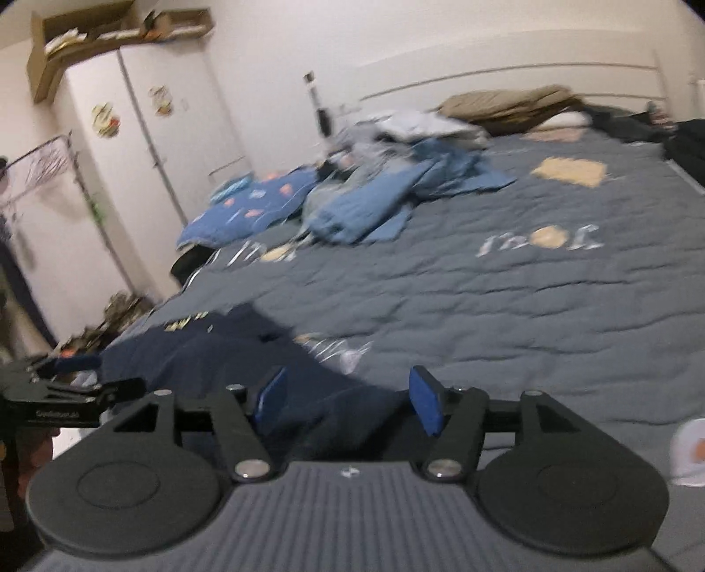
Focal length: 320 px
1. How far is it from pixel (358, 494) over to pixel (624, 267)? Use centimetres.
44.8 centimetres.
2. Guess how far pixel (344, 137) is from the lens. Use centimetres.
109.0 centimetres.
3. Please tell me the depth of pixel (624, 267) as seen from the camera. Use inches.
12.4 inches.
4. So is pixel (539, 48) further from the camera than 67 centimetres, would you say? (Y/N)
Y.
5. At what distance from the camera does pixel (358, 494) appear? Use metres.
0.050 metres.
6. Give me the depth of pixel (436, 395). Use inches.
3.7 inches.
